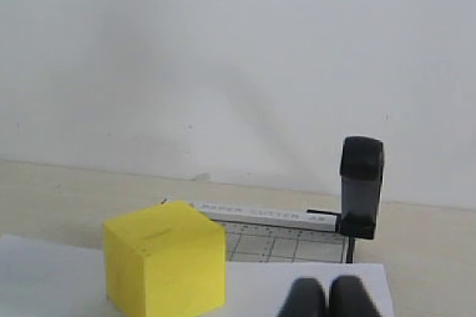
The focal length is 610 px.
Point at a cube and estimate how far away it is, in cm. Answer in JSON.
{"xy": [162, 250], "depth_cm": 39.4}
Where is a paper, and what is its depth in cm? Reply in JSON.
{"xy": [38, 295], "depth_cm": 44.2}
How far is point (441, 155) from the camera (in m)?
0.67
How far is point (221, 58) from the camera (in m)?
0.66
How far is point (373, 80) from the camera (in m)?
0.65
